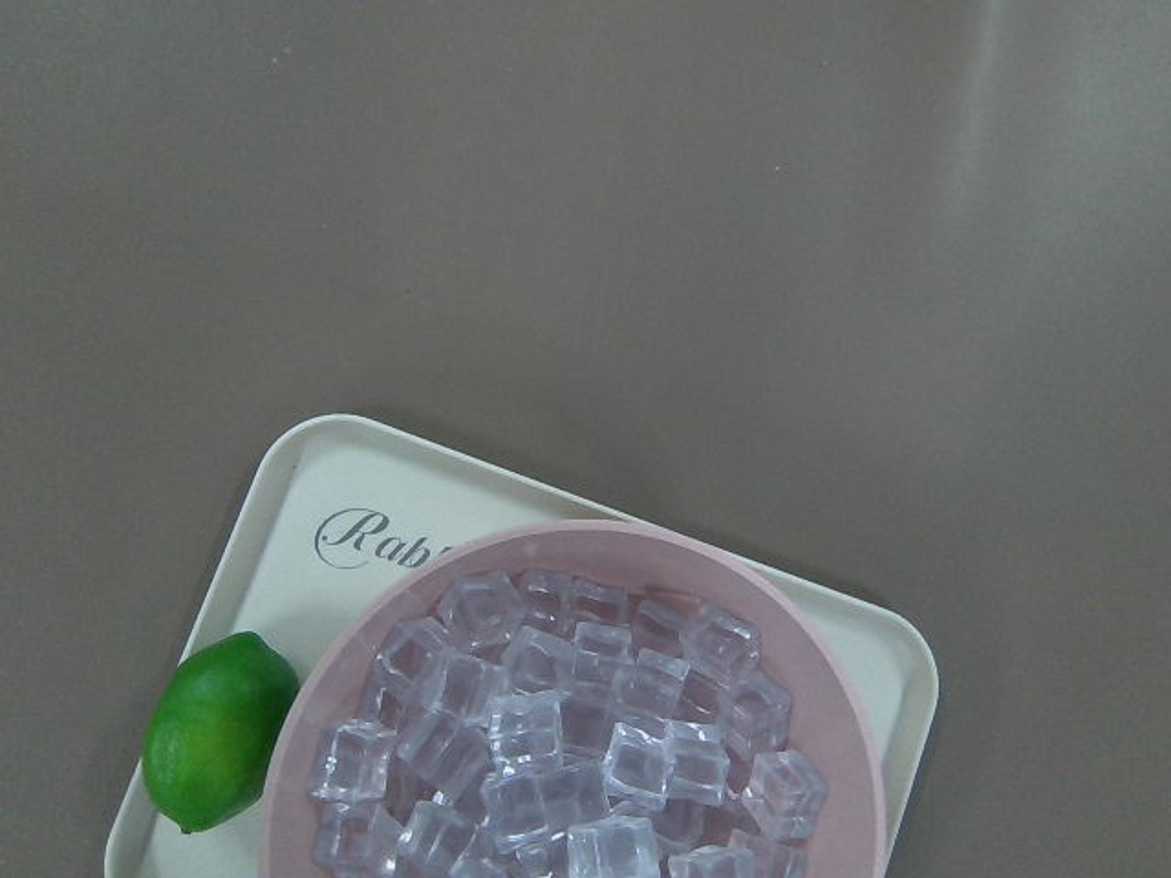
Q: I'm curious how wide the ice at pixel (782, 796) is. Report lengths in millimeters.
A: About 27 mm across.
